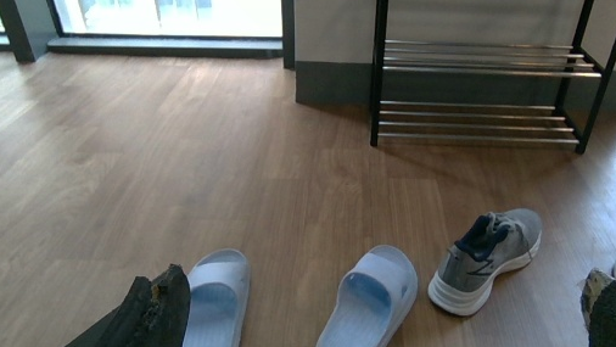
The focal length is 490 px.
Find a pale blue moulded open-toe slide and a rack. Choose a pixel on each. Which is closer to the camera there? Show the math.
Pale blue moulded open-toe slide: at (378, 292), depth ≈ 71.2 cm
Rack: at (396, 118), depth ≈ 125.7 cm
Comparison: 71.2 < 125.7
Answer: pale blue moulded open-toe slide
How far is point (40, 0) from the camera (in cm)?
162.2
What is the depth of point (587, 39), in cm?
116.8
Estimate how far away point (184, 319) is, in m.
0.099
